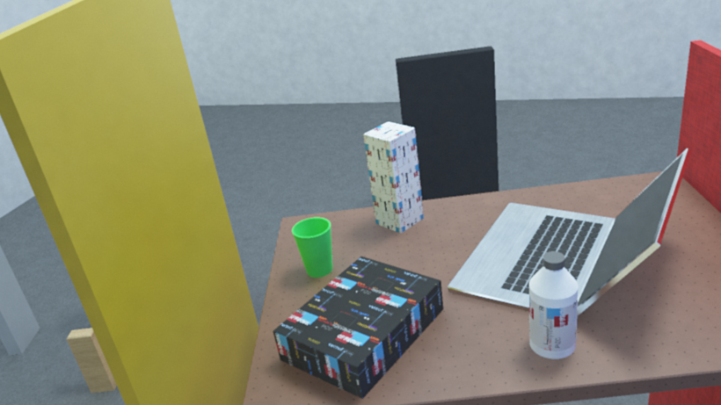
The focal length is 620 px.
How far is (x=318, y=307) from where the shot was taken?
3.307 ft

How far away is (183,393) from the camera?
1.03m

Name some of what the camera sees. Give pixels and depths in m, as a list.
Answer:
- bottle (553, 308): 0.878 m
- box (360, 324): 0.955 m
- cup (315, 246): 1.150 m
- laptop (572, 235): 1.177 m

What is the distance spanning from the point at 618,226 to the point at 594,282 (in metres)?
0.19

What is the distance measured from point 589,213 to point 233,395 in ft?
2.72

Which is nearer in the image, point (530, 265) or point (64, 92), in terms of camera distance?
point (64, 92)

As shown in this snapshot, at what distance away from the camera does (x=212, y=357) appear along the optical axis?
119.7 cm

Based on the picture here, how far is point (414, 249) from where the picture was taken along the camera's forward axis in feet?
4.04

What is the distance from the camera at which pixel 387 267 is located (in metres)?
1.08

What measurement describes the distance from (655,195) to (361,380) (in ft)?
1.91

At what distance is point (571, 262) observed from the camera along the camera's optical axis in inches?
43.47

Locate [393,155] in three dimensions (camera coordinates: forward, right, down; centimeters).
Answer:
(121.3, 6.5, -9.3)

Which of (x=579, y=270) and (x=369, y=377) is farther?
(x=579, y=270)

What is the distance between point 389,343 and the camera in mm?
934

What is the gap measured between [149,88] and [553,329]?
751 millimetres

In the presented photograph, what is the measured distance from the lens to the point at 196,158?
4.099 feet

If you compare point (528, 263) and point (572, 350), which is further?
point (528, 263)

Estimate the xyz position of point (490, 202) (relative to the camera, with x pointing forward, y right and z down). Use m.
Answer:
(1.358, 0.285, 0.000)
